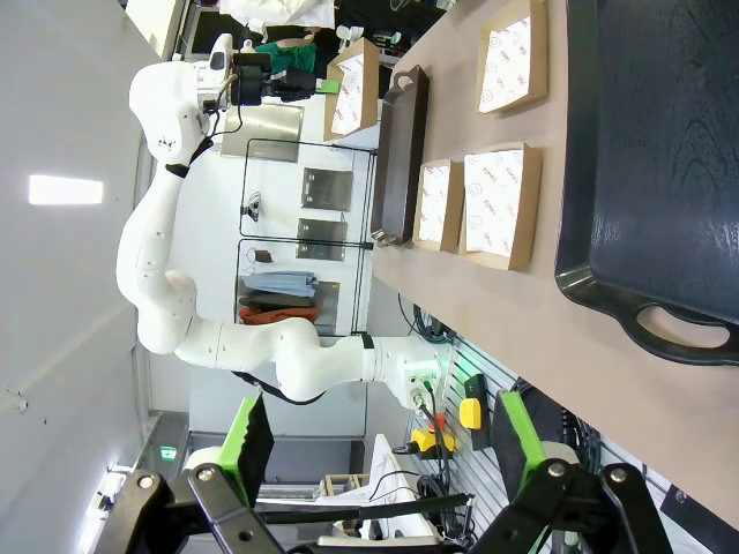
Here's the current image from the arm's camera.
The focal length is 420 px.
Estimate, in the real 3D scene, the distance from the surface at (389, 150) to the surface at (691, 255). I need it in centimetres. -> I get 87.0 centimetres.
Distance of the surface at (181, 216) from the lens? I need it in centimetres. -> Maybe 394.1 centimetres.
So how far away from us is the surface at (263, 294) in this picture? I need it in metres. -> Roughly 4.105 metres.
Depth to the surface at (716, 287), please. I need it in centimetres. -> Roughly 21.4 centimetres from the viewpoint.
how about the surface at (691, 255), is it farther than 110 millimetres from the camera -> Yes.
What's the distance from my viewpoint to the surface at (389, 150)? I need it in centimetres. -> Depth: 102.3 centimetres.
